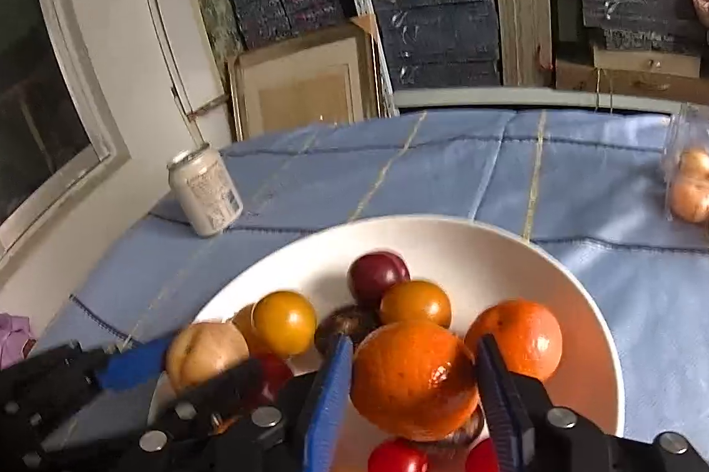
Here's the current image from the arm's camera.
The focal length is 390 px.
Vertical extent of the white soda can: 84 millimeters
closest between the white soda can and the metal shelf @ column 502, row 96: The white soda can
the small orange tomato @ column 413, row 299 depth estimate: 201 millimeters
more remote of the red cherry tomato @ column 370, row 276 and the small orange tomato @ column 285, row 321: The red cherry tomato
